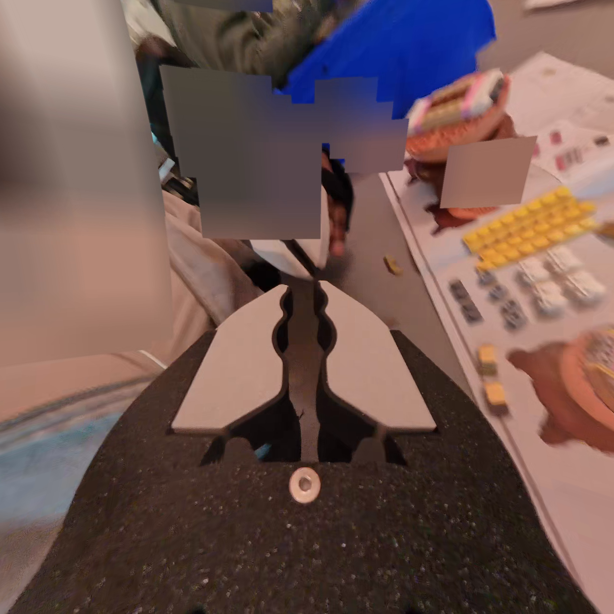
The orange-brown build at (x=581, y=382) is how far from the camera, in inches?
5in
What distance separates the white instruction sheet at (x=564, y=99) from the yellow studded plate at (x=528, y=226), in inches?
5in
How much distance separates the camera from the spot at pixel (x=555, y=201), in inches?
7in
How far from the orange-brown build at (x=581, y=382) is the spot at pixel (x=111, y=386), in inches?
11in
Depth estimate for the spot at pixel (x=111, y=386), please. Measure in inches.
7in
Depth-wise, the yellow studded plate at (x=528, y=226) or the white instruction sheet at (x=564, y=99): which comes first?
The yellow studded plate
If I'm looking through this camera, how far away is the spot at pixel (x=220, y=21), in inches?
24in
camera to the spot at pixel (x=529, y=342) distance pls
Measure in inches.
6in
